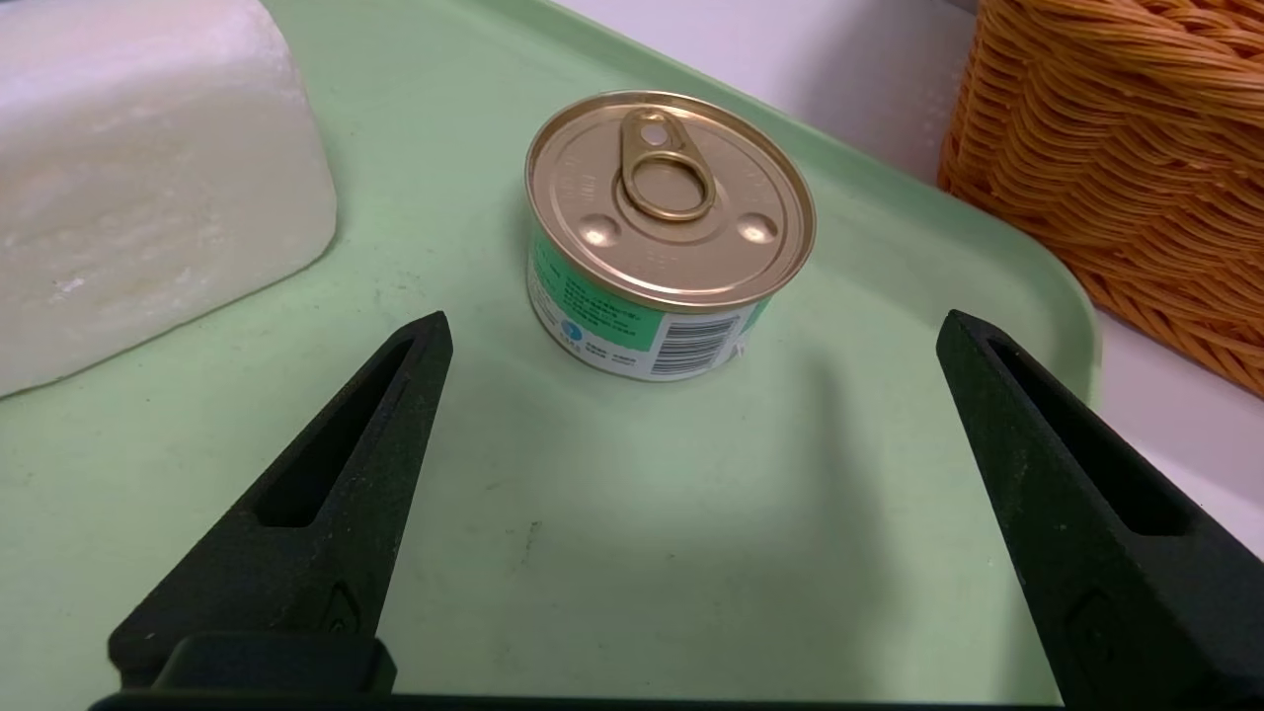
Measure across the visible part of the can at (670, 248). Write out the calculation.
Real size ≈ 7.1 cm
Edges: (670, 94), (670, 379)
Size in the image = 379 - 94 = 285 px
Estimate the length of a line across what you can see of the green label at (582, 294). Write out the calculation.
Real size ≈ 3.2 cm
Edges: (535, 263), (653, 341)
Size in the image = √((653 - 535)² + (341 - 263)²) = 141 px
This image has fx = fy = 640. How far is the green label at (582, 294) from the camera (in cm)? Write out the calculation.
Depth = focal length · real size / size in the image = 640 · 3.2 / 141 = 14.5 cm
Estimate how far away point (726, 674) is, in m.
0.124
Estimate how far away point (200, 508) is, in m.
0.123
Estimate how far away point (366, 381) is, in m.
0.096
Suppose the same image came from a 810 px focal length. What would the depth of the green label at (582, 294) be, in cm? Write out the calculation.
Depth = focal length · real size / size in the image = 810 · 3.2 / 141 = 18.4 cm
